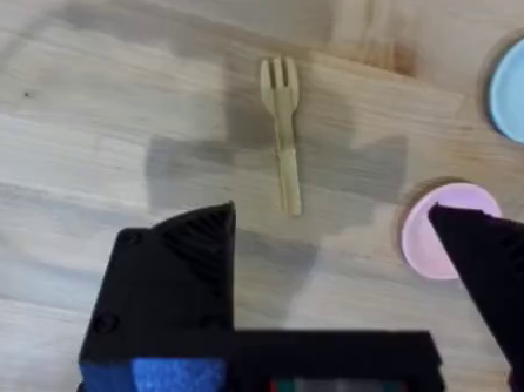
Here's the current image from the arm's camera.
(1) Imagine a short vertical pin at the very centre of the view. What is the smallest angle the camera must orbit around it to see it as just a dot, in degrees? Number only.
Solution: 20
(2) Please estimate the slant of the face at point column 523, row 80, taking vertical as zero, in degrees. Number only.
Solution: 89
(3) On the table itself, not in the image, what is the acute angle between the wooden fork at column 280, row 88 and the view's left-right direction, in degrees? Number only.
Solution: 88
